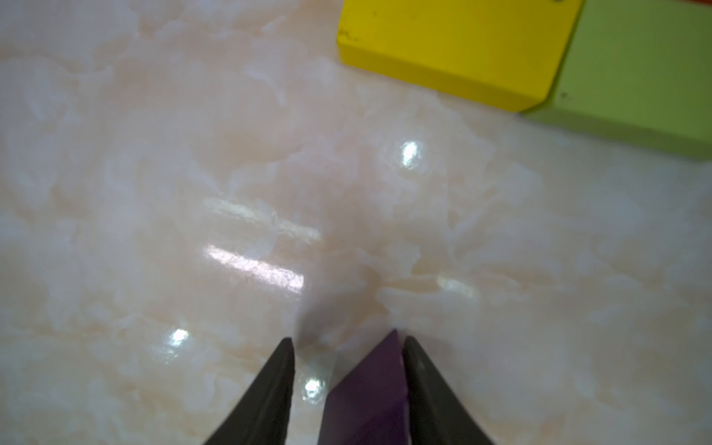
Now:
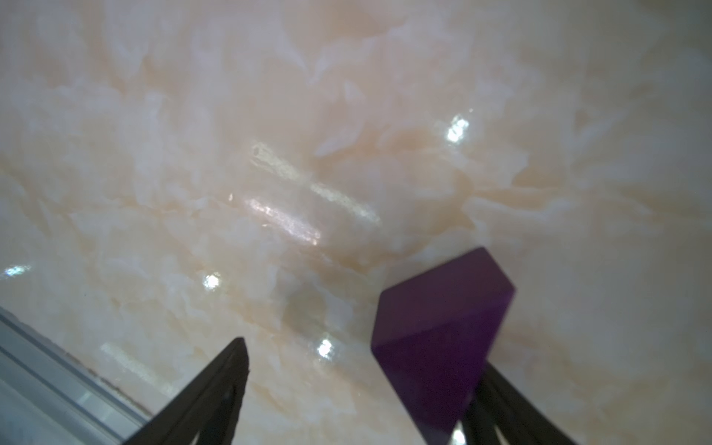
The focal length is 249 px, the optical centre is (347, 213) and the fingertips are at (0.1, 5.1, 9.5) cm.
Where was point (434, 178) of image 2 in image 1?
[348, 274]
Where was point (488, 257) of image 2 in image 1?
[398, 343]
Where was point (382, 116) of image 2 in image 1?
[294, 227]
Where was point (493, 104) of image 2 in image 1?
[384, 209]
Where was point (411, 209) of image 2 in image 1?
[333, 303]
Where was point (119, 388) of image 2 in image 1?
out of view
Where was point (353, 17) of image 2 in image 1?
[256, 146]
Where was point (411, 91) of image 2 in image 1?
[315, 204]
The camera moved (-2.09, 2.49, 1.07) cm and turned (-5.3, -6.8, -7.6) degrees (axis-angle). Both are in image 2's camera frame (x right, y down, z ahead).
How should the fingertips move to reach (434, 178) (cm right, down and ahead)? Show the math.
Match in image 1: (348, 274)
Lens distortion: small, but non-square pixels can throw off triangulation
Depth ≈ 8.6 cm
Right of the camera = (x - centre x) × depth / focal length = (434 - 347) × 8.6 / 249 = 3.0 cm
Down from the camera = (y - centre y) × depth / focal length = (178 - 213) × 8.6 / 249 = -1.2 cm
From the fingertips = (right, down, depth) - fingertips = (3.0, -1.2, 8.6) - (0.1, 5.1, 9.5) = (2.9, -6.3, -0.9) cm
Between the fingers? no
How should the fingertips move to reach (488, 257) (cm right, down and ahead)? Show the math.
Match in image 1: (398, 343)
Lens distortion: small
With the camera's turn undone = (398, 343) rotated by (5.3, 6.8, 7.6) degrees = (411, 325)
Shift in x = 411 - 488 = -77 px
Pixels from centre = 411 - 347 = 64 px
Depth = (focal length × move right - pixels from centre × move ahead) / shift = (249 × (-2.09) - 64 × 1.07) / (-77) = (-520.41 - 68.48) / (-77) = -588.89 / (-77) = 7.6 cm
Right of the camera = (x - centre x) × depth / focal length = (488 - 347) × 7.6 / 249 = 4.3 cm
Down from the camera = (y - centre y) × depth / focal length = (257 - 213) × 7.6 / 249 = 1.3 cm
From the fingertips = (right, down, depth) - fingertips = (4.3, 1.3, 7.6) - (0.1, 5.1, 9.5) = (4.2, -3.8, -1.9) cm
Between the fingers? no
